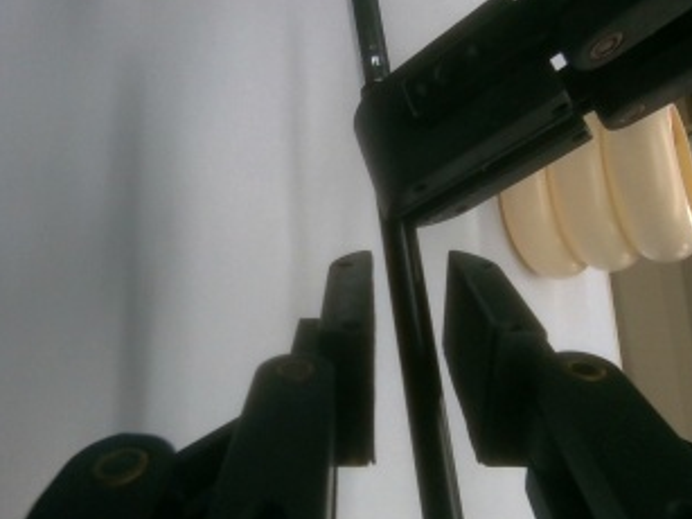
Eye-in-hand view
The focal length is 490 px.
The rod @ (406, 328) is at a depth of 8.6 centimetres.
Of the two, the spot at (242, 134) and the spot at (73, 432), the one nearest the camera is the spot at (73, 432).
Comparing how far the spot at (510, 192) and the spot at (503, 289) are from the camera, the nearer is the spot at (503, 289).
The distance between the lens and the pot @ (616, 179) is 25.7 centimetres.
